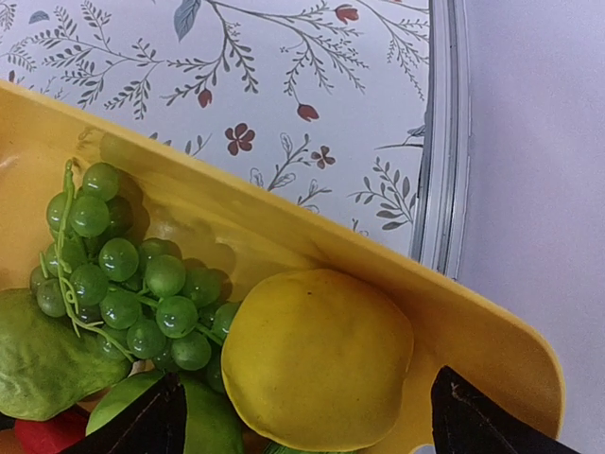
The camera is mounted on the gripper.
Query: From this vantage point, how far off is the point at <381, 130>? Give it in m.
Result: 0.173 meters.
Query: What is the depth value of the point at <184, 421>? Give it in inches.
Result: 3.5 inches.
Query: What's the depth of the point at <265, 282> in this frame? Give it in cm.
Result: 12.0 centimeters.
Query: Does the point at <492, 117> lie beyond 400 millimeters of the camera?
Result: No.
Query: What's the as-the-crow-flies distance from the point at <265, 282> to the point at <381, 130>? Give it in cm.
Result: 10.9 centimeters.
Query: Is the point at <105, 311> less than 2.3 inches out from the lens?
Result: No.
